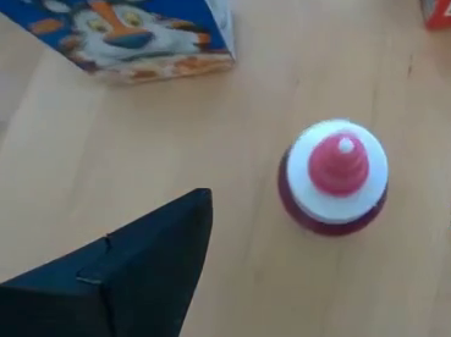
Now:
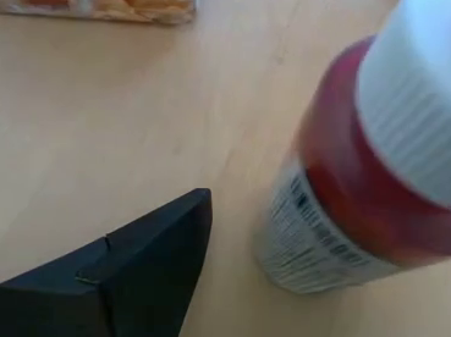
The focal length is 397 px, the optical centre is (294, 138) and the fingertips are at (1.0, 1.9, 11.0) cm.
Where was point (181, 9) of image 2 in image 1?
[224, 63]
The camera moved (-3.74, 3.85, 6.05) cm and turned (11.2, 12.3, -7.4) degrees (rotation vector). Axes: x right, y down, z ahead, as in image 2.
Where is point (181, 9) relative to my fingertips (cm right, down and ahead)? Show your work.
In image 1: (224, 63)
Lens distortion: small
Without the rotation = (224, 63) rotated by (-11.2, -12.3, 7.4) degrees = (140, 125)
Parallax in y = 125 - 9 = 116 px
Pixels from centre = 125 - 138 = -13 px
Depth = (focal length · move down - pixels from centre · move ahead) / parallax = (397 · 3.85 - (-13) · 6.05) / 116 = (1528.45 - (-78.65)) / 116 = 1607.1 / 116 = 13.9 cm
Right of the camera = (x - centre x) · depth / focal length = (181 - 294) · 13.9 / 397 = -4.0 cm
Down from the camera = (y - centre y) · depth / focal length = (9 - 138) · 13.9 / 397 = -4.5 cm
From the fingertips = (right, down, depth) - fingertips = (-4.0, -4.5, 13.9) - (1.0, 1.9, 11.0) = (-5.0, -6.4, 2.9) cm
If I closed now, would that point be between the fingertips? no
